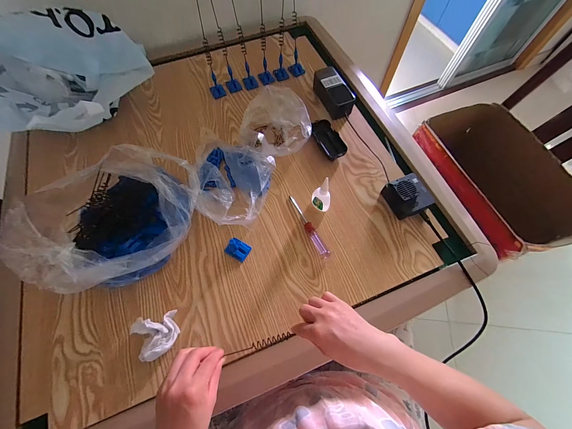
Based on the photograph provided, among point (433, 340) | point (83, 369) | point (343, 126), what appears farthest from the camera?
point (433, 340)

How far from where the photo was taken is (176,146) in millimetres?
599

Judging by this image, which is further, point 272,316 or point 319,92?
point 319,92

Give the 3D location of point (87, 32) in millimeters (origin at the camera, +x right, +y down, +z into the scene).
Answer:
(-486, -445, 594)

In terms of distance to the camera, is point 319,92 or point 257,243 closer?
point 257,243

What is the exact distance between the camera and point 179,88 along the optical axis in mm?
689

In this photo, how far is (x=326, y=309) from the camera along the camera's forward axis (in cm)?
34.4

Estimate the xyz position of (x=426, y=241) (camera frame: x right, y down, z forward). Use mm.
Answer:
(283, 54, 489)

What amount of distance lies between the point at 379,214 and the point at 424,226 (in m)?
0.09

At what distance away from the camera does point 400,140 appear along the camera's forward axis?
594 mm

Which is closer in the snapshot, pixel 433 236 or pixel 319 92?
pixel 433 236

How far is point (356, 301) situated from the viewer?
44.7 cm

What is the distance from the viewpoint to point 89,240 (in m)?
0.46

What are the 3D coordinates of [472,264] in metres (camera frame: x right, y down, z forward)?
(0.360, 0.097, 0.468)

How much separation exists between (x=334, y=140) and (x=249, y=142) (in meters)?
0.20

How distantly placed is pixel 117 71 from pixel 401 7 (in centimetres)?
115.7

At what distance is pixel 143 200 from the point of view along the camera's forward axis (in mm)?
502

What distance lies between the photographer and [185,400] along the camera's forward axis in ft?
0.92

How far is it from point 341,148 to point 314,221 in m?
0.19

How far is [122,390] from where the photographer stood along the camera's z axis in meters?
0.39

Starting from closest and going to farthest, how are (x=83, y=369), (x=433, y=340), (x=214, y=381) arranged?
(x=214, y=381)
(x=83, y=369)
(x=433, y=340)

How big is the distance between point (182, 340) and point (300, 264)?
0.24m

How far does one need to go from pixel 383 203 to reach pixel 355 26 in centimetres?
107.9
